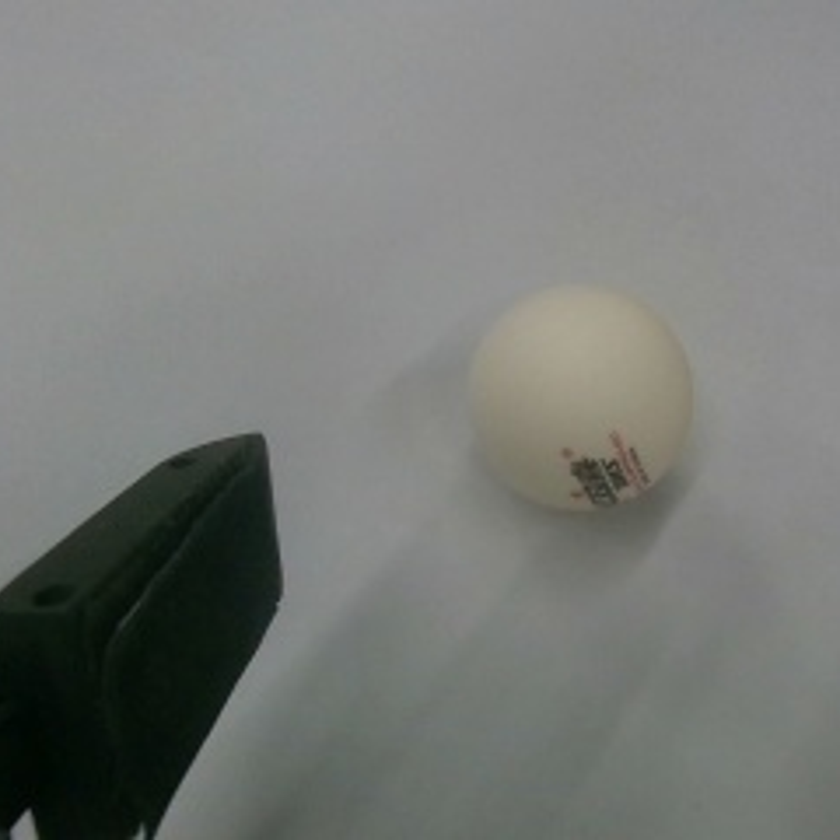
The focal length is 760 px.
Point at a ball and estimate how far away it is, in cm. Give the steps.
Position in the image: (582, 400)
Edge pixels: (470, 399), (691, 399)
Size in the image = 691 - 470 = 221 px
Physical size: about 3.7 cm
Distance = focal length * physical size / size in the image = 760 * 3.7 / 221 = 12.7 cm
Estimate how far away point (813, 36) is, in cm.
27.9
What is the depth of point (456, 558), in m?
0.137
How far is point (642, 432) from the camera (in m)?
0.122
